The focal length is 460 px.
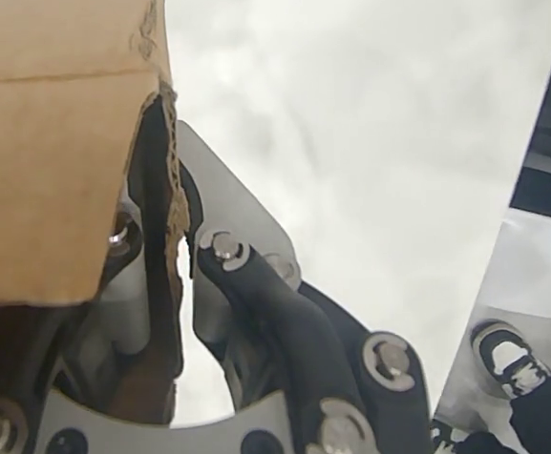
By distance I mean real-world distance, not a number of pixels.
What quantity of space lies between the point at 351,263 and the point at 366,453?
250 millimetres

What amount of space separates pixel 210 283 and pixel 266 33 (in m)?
0.199

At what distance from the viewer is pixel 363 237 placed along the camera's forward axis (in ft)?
1.008

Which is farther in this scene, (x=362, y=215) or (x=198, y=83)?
(x=362, y=215)

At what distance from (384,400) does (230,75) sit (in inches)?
8.26

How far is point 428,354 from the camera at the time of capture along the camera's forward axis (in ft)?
1.153

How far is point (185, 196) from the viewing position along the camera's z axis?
10.4cm

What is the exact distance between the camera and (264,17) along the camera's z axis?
243 mm

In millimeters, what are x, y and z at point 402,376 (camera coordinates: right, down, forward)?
(18, 22, 78)

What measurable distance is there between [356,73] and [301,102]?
0.118 feet

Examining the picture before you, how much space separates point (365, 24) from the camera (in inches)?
10.21

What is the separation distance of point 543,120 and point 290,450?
681 millimetres

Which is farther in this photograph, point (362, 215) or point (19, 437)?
point (362, 215)

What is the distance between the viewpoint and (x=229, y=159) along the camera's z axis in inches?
10.57

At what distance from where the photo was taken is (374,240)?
12.21 inches

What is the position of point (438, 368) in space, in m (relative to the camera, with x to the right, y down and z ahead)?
(0.107, 0.092, 0.358)

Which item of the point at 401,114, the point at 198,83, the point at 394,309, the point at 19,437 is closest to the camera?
the point at 19,437

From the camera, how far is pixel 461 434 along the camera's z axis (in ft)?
3.892

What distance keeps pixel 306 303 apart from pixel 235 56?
0.646 ft

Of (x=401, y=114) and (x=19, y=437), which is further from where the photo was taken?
(x=401, y=114)

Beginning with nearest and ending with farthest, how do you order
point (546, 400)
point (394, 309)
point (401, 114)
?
point (401, 114), point (394, 309), point (546, 400)

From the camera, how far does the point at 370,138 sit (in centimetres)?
28.5

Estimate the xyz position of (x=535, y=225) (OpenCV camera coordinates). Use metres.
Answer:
(0.305, -0.006, 0.620)
